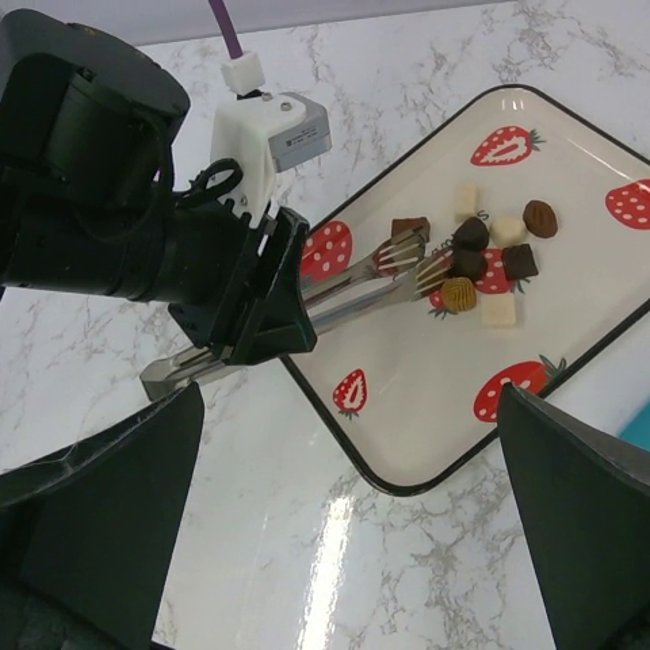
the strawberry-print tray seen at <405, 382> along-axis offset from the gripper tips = 17 cm
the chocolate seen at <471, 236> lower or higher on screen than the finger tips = higher
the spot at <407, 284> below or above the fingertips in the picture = above
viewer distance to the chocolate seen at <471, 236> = 47 cm
